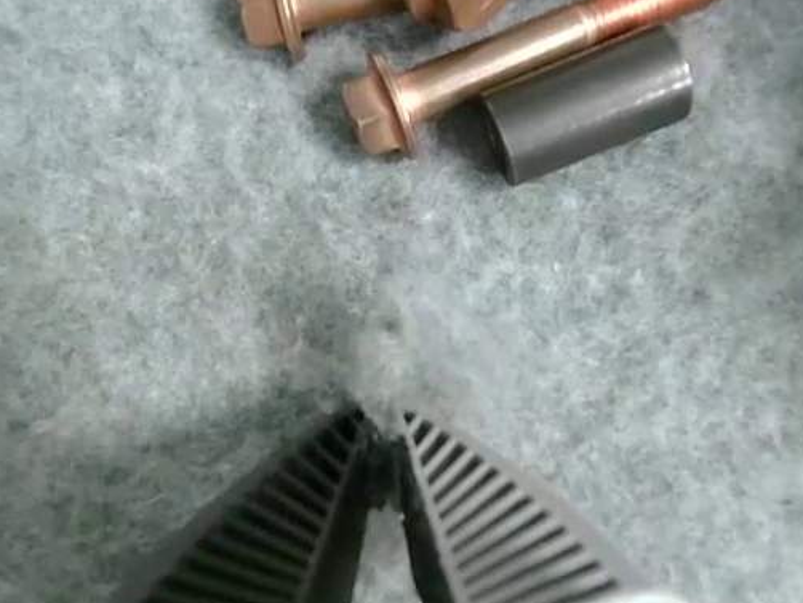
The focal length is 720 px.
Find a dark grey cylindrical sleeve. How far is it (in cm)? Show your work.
Position in the image: (589, 103)
Edges: (492, 141), (688, 66)
Size in the image = sqrt((688 - 492)^2 + (141 - 66)^2) = 210 px
Actual size ≈ 3.6 cm
Distance = focal length * actual size / size in the image = 720 * 3.6 / 210 = 12.3 cm
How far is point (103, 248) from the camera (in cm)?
13.3
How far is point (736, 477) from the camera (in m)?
0.130
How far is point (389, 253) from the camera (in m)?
0.134
